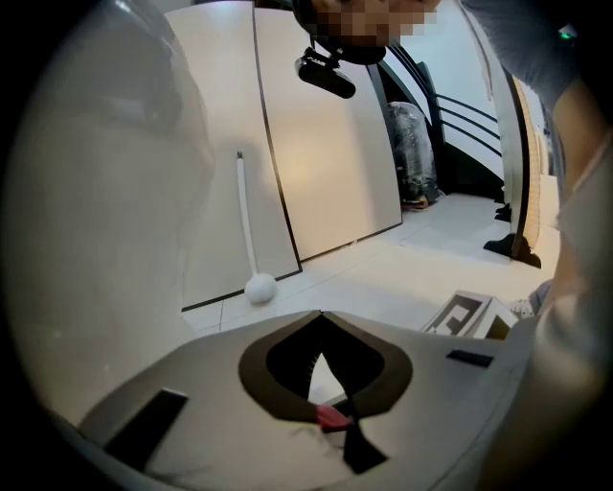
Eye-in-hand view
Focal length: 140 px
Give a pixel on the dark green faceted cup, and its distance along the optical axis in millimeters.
not in this picture
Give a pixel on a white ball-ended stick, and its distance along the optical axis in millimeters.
column 259, row 288, 422 mm
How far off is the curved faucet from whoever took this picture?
curved faucet not found
